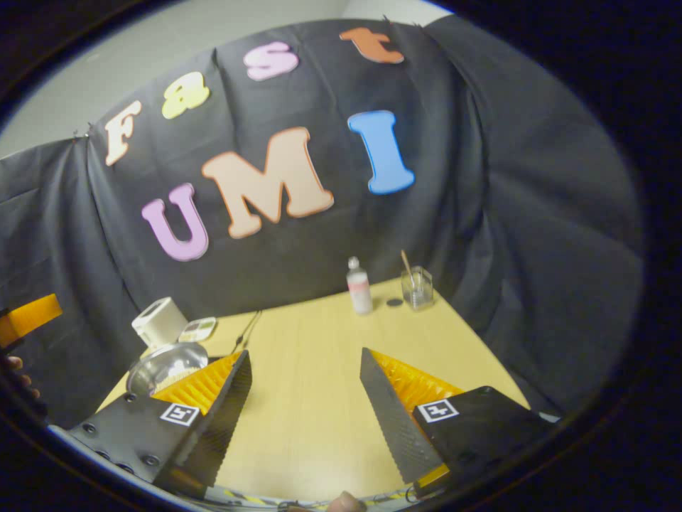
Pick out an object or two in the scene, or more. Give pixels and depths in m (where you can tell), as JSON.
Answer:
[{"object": "divided tray", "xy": [197, 328]}, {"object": "pot", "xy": [163, 364], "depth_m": 0.426}, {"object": "glass holder", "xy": [417, 286]}, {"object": "small bottle", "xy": [358, 286], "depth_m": 0.627}, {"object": "yellow table", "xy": [305, 406], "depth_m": 0.344}]

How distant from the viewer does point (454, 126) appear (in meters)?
0.648

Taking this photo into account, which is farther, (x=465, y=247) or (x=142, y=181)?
(x=465, y=247)

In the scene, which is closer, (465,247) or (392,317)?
(392,317)

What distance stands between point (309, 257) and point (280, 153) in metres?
0.414

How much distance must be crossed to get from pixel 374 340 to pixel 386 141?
27.26 inches

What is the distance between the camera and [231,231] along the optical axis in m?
0.718

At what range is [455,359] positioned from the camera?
1.270ft

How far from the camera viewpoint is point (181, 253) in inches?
27.87

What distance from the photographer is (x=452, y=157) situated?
2.293 feet

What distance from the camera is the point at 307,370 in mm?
441

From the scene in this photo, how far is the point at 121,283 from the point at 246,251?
24.27 inches

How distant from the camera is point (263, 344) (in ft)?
1.857

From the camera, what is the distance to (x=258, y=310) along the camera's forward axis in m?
0.828

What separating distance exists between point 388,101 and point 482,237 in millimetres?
695

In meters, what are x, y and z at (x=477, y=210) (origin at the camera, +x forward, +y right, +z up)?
(0.767, 0.541, 0.202)

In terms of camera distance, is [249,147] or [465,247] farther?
[465,247]

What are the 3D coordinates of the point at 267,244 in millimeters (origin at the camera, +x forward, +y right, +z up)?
(754, -251, 44)
